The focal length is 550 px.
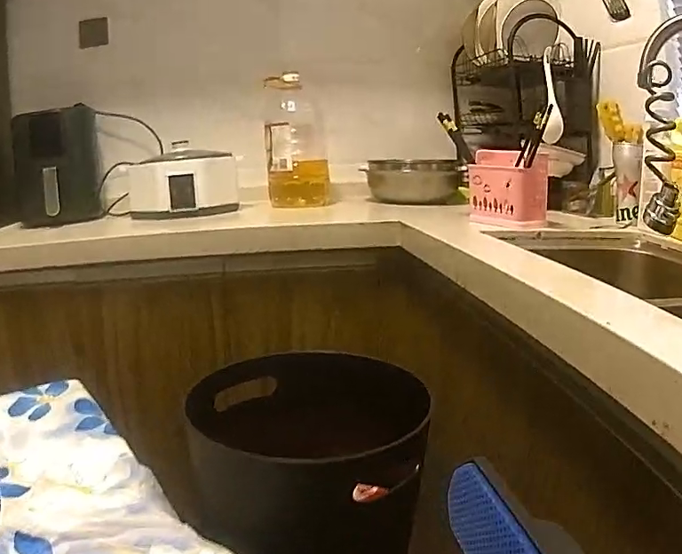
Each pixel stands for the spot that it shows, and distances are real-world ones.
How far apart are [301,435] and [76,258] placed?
62.3 cm

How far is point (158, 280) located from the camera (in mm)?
1013

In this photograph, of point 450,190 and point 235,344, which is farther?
point 450,190

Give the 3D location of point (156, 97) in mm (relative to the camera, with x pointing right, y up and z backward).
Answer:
(-507, 526, -1457)

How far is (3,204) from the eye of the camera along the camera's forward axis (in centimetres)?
131.3

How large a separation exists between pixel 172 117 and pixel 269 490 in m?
1.323

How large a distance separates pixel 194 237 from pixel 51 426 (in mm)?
504

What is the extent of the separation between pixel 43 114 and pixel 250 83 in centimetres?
58.9

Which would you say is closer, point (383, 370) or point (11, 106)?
point (383, 370)

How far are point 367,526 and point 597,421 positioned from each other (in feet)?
0.737

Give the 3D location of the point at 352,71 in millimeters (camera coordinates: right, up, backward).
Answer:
(52, 600, -1541)

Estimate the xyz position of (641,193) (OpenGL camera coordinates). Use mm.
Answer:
(621, 176, -992)

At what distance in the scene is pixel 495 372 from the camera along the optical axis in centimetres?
68.3

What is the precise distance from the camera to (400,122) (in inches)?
62.77

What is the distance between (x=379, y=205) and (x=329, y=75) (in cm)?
45.0

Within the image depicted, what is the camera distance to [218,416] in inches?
21.44

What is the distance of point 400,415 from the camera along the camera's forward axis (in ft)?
1.772

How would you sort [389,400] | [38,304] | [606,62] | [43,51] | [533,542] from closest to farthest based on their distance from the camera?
[533,542] < [389,400] < [38,304] < [606,62] < [43,51]

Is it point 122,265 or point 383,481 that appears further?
point 122,265

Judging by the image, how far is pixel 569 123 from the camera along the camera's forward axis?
1255 mm

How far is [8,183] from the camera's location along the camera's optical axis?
1351 mm

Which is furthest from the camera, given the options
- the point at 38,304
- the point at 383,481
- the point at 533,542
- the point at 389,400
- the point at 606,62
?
the point at 606,62

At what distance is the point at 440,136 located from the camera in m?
1.621
